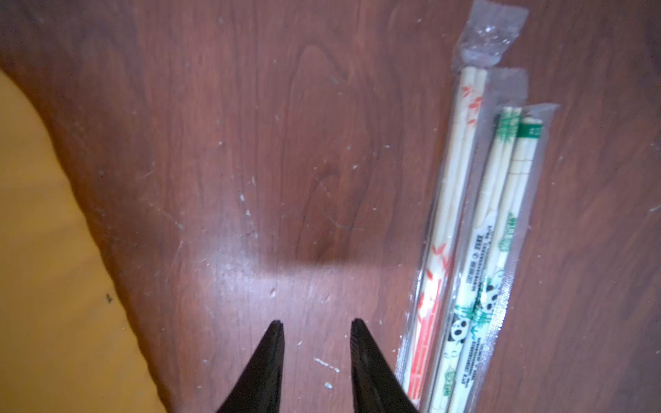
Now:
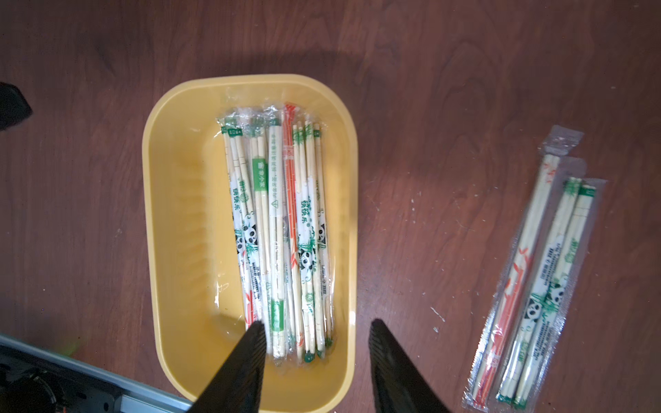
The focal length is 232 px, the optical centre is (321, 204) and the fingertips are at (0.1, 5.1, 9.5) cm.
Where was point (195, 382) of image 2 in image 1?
out of view
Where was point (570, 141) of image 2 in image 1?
[504, 32]
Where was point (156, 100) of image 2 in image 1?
out of view
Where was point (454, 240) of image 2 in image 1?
[331, 251]
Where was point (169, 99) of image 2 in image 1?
out of view
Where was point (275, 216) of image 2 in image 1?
out of view
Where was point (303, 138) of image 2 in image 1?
out of view
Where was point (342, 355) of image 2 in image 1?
out of view
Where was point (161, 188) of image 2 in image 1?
out of view
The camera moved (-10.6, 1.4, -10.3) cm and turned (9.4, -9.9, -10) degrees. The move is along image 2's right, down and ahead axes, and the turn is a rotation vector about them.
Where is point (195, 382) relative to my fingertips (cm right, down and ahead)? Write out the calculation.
Same point in image 1: out of view, so can't triangulate
Depth by eye ≈ 19.6 cm
Right of the camera ≈ -10.7 cm
Down from the camera ≈ 14.1 cm
From the fingertips = (right, down, depth) − fingertips = (-10.7, 14.1, 19.6) − (0.1, 5.1, 9.5) = (-10.8, 9.0, 10.1) cm
Would the fingertips close on that exact spot? no
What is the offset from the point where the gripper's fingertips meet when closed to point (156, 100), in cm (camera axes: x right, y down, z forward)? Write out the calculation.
Same point in image 1: out of view, so can't triangulate
Depth by eye ≈ 23.7 cm
Right of the camera ≈ -17.0 cm
Down from the camera ≈ -9.9 cm
From the fingertips = (right, down, depth) − fingertips = (-17.0, -9.9, 23.7) − (0.1, 5.1, 9.5) = (-17.1, -15.0, 14.2) cm
Would the fingertips close on that exact spot? no
